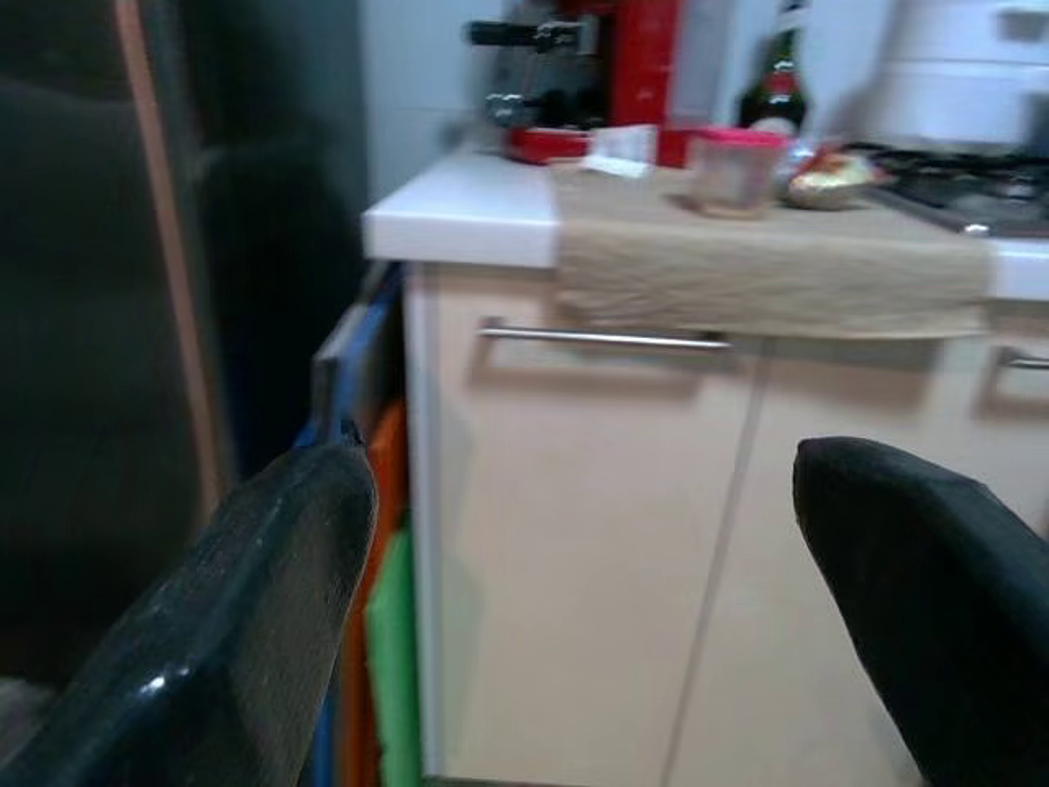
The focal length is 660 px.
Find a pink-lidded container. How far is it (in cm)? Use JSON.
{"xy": [730, 159], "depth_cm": 52.6}
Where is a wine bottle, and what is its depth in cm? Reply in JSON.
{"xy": [774, 105], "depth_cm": 86.6}
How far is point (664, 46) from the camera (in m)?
0.755
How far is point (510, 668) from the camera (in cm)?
73.5
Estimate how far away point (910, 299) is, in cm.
50.2
